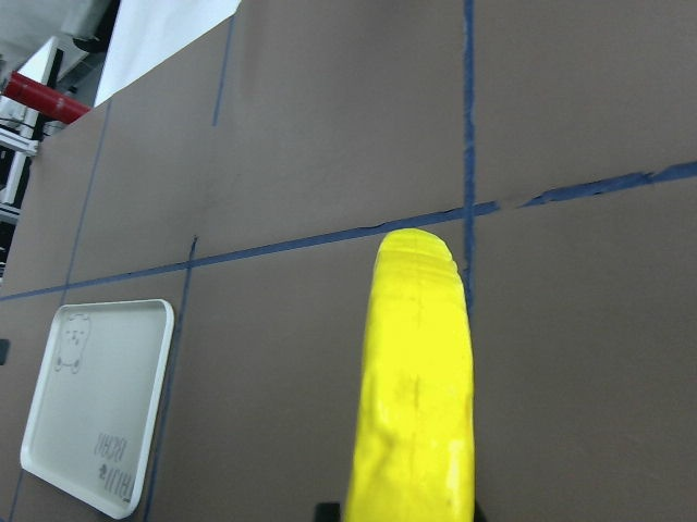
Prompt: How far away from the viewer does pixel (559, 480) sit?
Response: That's 31.5 cm.

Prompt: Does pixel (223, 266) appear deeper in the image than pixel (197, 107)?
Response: no

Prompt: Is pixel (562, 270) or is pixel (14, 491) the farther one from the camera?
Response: The more distant is pixel (14, 491).

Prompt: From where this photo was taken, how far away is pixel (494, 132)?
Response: Roughly 41.4 cm.

